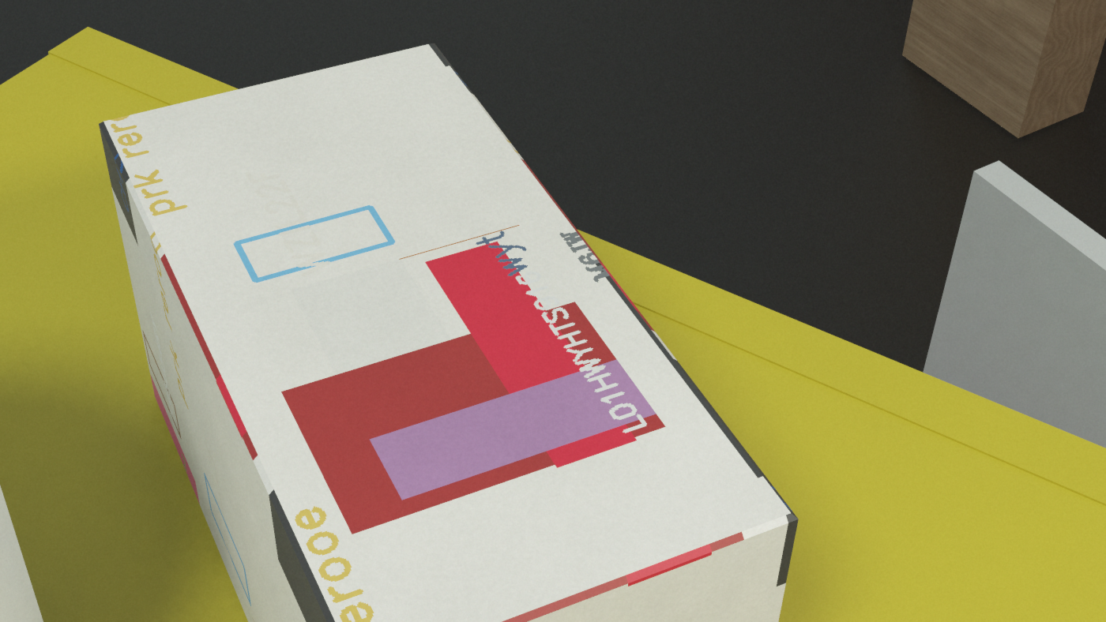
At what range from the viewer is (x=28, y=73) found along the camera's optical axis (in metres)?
0.408

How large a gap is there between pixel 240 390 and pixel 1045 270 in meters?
0.749

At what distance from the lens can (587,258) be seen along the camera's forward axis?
0.828 feet

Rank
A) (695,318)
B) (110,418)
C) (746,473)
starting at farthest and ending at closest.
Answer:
1. (695,318)
2. (110,418)
3. (746,473)

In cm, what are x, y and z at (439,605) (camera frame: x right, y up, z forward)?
(-1.4, -3.7, 20.2)

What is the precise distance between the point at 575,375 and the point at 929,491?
0.352ft

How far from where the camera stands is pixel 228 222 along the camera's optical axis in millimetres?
257

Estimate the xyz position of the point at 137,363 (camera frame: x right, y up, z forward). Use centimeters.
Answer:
(-8.6, -1.1, 33.1)

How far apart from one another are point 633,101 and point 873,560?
2.373 meters

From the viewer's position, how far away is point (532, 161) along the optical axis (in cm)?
250.8

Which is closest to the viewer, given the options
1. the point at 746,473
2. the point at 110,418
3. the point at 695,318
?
the point at 746,473

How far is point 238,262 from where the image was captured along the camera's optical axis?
25.0 cm

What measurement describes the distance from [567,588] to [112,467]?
137mm

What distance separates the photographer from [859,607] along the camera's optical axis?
289 mm

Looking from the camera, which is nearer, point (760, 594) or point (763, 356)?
point (760, 594)

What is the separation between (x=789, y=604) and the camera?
0.289 m

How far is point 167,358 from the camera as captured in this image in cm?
28.3

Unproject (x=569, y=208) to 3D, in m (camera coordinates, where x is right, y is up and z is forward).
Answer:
(0.025, 0.156, 2.422)

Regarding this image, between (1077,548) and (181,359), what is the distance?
169 millimetres

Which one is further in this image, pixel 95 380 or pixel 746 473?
pixel 95 380

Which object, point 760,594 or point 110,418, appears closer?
point 760,594

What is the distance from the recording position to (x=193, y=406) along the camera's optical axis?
0.876ft

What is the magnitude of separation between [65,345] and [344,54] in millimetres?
2438
